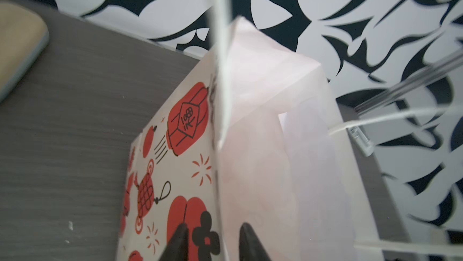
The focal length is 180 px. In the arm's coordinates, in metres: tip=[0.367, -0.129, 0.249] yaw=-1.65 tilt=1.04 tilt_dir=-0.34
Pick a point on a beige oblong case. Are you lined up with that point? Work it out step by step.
Beige oblong case: at (2, 57)
Going straight down, the gripper lands at: (210, 236)
Gap right in the image ~ -0.247 m
Gap up in the image ~ 0.217 m
Image right, in the arm's axes = (cos(yaw), sin(yaw)) = (cos(-1.65), sin(-1.65)) = (-0.079, -0.997)
Image up, in the arm's axes = (-sin(yaw), cos(yaw)) = (0.997, -0.079)
Move = gap right * image right + gap up * image up = -0.247 * (-0.079, -0.997) + 0.217 * (0.997, -0.079) = (0.236, 0.229) m
Goal = tip + move = (0.367, -0.129) + (0.236, 0.229) = (0.603, 0.100) m
Distance to move = sqrt(0.236**2 + 0.229**2) = 0.329 m
Lined up (within 0.02 m)? 0.329 >= 0.02, so no
